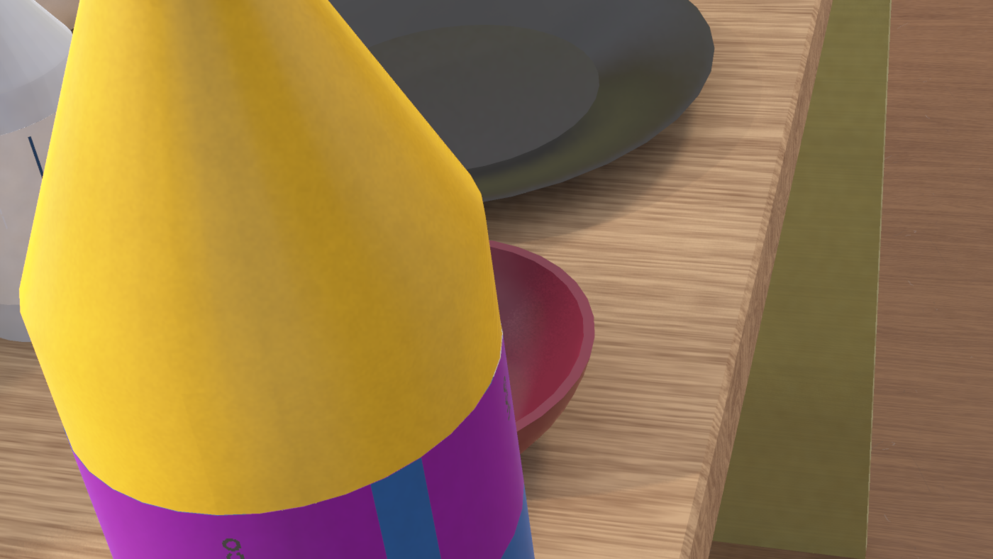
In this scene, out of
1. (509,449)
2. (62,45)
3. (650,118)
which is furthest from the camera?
(650,118)

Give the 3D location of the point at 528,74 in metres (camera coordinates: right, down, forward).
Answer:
(0.013, -0.080, 0.574)

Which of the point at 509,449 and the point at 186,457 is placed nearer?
the point at 186,457

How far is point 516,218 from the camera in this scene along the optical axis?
0.500 m

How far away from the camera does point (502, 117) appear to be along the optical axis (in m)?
0.549

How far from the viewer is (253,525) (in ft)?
0.675

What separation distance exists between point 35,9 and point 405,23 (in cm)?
20.6

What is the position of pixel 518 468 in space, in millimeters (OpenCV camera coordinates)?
(4, 31, 243)

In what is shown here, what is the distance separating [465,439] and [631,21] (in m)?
0.392

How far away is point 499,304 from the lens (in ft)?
1.425

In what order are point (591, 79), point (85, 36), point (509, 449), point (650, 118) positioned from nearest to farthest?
1. point (85, 36)
2. point (509, 449)
3. point (650, 118)
4. point (591, 79)

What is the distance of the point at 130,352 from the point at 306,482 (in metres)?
0.030

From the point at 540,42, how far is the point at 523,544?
376 mm

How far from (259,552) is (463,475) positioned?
32 mm

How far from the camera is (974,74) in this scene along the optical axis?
196.3 cm

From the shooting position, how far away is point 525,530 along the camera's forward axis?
9.78 inches

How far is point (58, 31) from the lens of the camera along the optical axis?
17.49 inches

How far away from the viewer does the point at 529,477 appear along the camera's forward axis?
39.7 centimetres

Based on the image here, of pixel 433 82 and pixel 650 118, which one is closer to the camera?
pixel 650 118

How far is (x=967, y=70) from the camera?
1.974m

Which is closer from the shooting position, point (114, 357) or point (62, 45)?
point (114, 357)

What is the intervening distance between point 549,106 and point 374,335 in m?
0.365

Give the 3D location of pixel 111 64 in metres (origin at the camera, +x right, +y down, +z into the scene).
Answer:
(-0.049, -0.027, 0.187)
